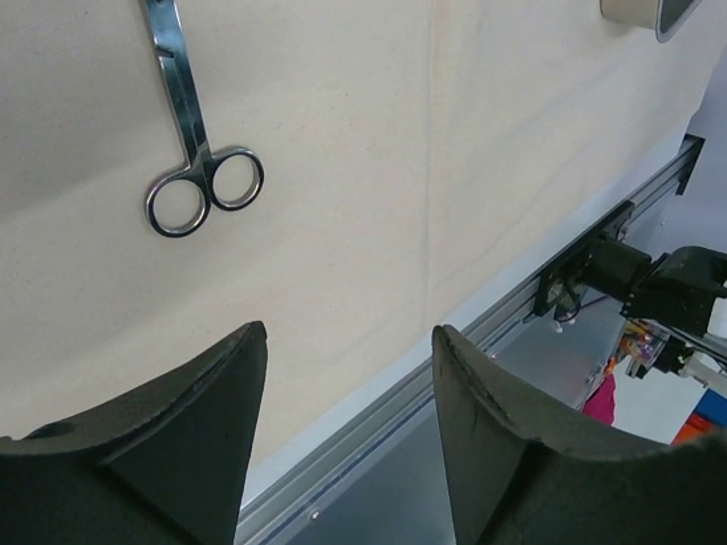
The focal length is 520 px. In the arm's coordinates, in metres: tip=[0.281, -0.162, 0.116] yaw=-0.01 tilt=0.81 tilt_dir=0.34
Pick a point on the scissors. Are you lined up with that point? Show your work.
Scissors: pixel (202, 165)
Where the gripper would land if lowered vertically: (182, 208)
Error right in the picture ≈ 0.012 m
Error up in the picture ≈ 0.016 m
Picture right, in the arm's axes = (cos(yaw), sin(yaw)) = (cos(-0.01), sin(-0.01)) = (1.000, -0.010)
Picture up, in the arm's axes = (-sin(yaw), cos(yaw)) = (0.010, 1.000)
Move = error right × picture right + error up × picture up = 0.012 × (1.000, -0.010) + 0.016 × (0.010, 1.000) = (0.012, 0.016) m
Goal = tip + move = (0.281, -0.162) + (0.012, 0.016) = (0.293, -0.146) m
Distance to move = √(0.012² + 0.016²) = 0.02000 m
Lined up (within 0.02 m)? 0.02000 ≥ 0.02, so no
